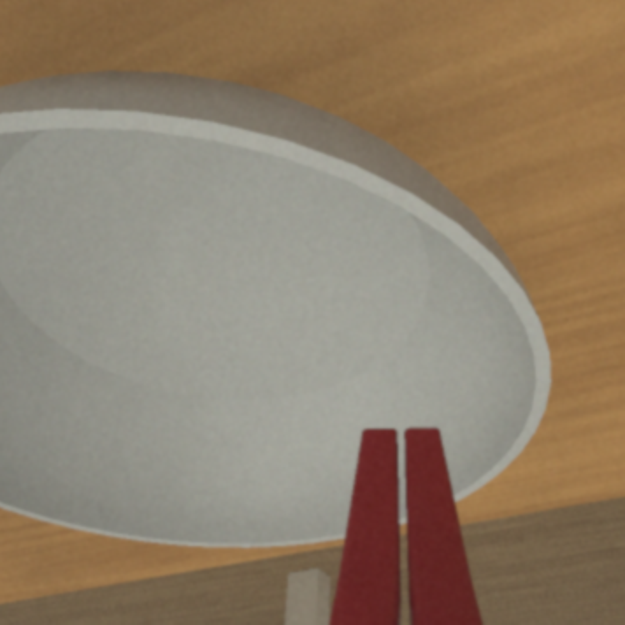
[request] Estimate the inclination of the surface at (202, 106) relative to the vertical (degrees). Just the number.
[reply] 7
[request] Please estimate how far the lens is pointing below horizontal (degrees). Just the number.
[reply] 39
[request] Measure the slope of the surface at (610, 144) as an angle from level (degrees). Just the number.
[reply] 0
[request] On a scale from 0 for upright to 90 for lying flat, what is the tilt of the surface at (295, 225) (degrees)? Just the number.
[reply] 90
